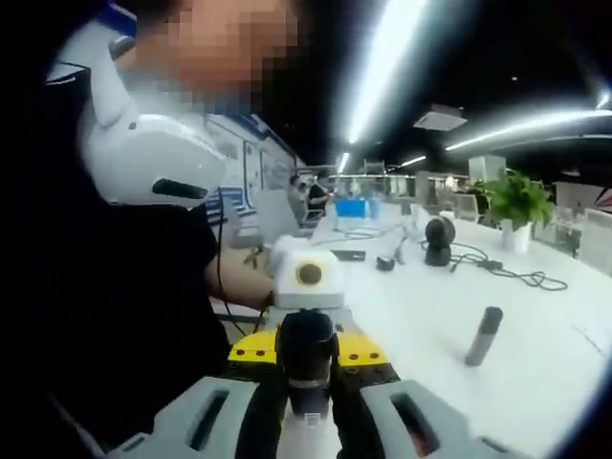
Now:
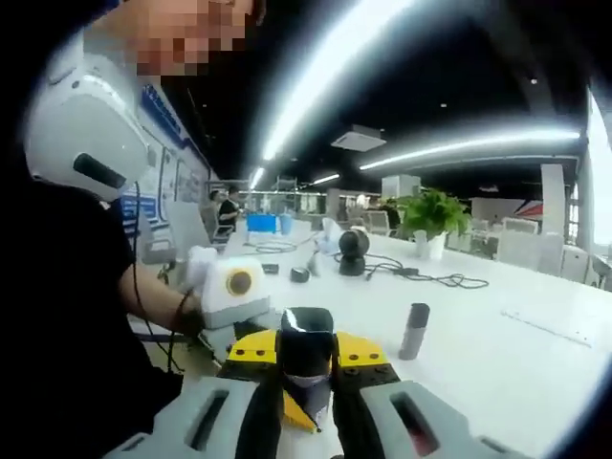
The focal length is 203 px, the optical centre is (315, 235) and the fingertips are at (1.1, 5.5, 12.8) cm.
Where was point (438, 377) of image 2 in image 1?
[497, 388]
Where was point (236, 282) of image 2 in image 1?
[305, 273]
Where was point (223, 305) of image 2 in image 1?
[293, 294]
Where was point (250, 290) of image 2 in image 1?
[320, 281]
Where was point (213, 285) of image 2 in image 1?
[284, 275]
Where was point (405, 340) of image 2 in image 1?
[474, 346]
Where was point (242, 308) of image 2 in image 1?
[311, 297]
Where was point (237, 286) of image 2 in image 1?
[306, 277]
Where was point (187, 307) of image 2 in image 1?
[268, 293]
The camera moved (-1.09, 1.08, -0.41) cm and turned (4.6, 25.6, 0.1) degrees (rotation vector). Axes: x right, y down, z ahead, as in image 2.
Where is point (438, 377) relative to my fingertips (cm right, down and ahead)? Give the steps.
Same point in image 1: (497, 388)
Lens distortion: too large to triangulate
Estimated depth ~ 17.2 cm
Right of the camera ~ 15.5 cm
Down from the camera ~ 17.9 cm
From the fingertips = (right, down, depth) - fingertips = (15.5, 17.9, 17.2) - (1.1, 5.5, 12.8) = (14.4, 12.4, 4.4) cm
Would closing now pinch that exact spot? no
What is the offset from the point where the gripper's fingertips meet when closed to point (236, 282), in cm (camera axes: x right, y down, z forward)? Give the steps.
Same point in image 1: (305, 273)
Lens distortion: too large to triangulate
Estimated depth ~ 17.9 cm
Right of the camera ~ -7.5 cm
Down from the camera ~ 4.5 cm
From the fingertips = (right, down, depth) - fingertips = (-7.5, 4.5, 17.9) - (1.1, 5.5, 12.8) = (-8.6, -1.0, 5.1) cm
Would closing now pinch that exact spot? no
